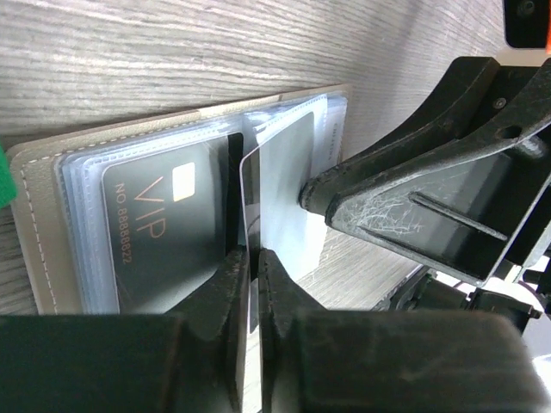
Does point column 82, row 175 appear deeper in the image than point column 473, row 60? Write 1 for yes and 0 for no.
0
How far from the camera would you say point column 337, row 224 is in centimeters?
14.6
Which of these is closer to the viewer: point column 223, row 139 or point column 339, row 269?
point column 223, row 139
